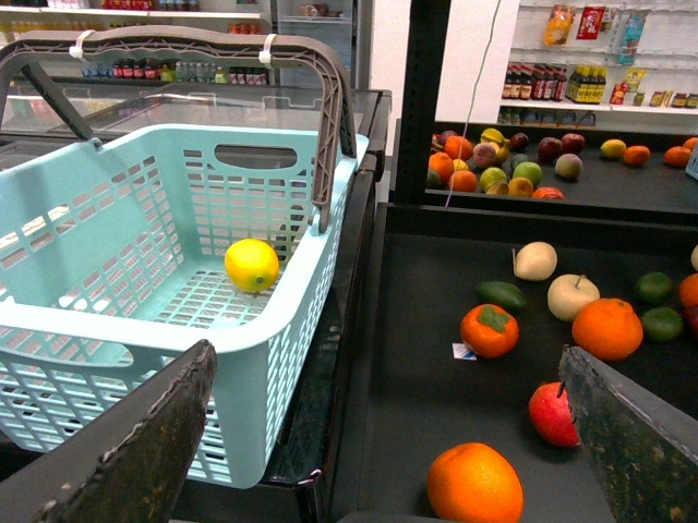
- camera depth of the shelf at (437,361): 67.4 centimeters.
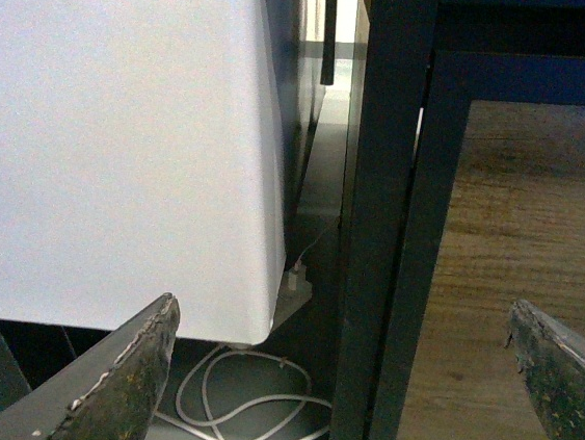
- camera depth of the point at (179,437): 66.3 centimeters.
